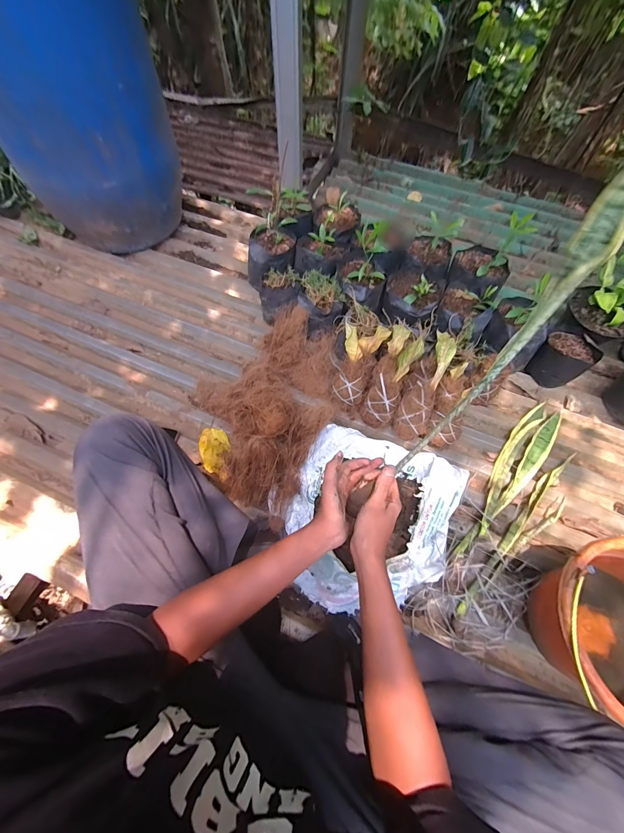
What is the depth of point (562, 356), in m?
0.87
